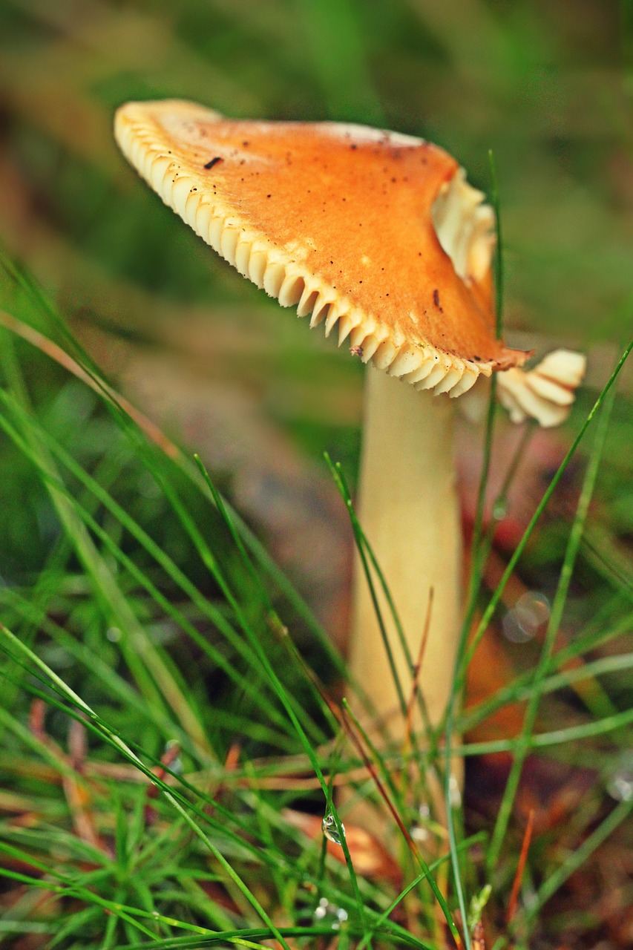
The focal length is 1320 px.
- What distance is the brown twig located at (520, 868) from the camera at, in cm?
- 16.8 cm
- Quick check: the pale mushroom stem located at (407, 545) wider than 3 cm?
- no
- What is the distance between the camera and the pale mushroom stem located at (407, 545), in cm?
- 18.6 cm
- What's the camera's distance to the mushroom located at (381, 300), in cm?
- 15.3 cm
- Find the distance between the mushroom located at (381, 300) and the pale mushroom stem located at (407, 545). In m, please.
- 0.045 m
